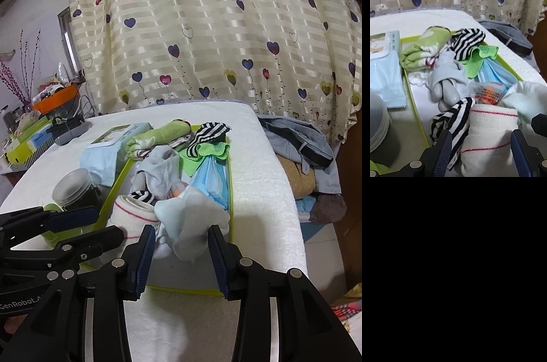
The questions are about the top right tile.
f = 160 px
the spot at pixel (382, 125) observed depth:
13 centimetres
the spot at pixel (371, 5) observed depth:
53 centimetres
the spot at pixel (465, 141) observed depth:
13 centimetres
the spot at pixel (523, 168) observed depth:
7 centimetres
the spot at pixel (376, 90) observed depth:
17 centimetres
the spot at pixel (397, 138) observed depth:
18 centimetres
